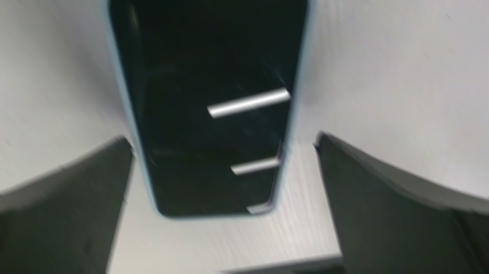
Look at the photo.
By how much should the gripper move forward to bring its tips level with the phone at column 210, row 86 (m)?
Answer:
0.008
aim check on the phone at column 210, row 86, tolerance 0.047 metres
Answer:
yes
